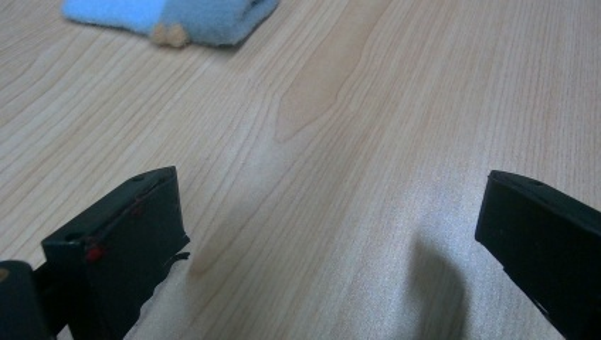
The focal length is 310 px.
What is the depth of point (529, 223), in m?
0.070
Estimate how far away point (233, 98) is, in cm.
14.0
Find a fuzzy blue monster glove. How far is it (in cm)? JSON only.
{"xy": [177, 21], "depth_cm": 14.9}
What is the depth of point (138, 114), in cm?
13.5
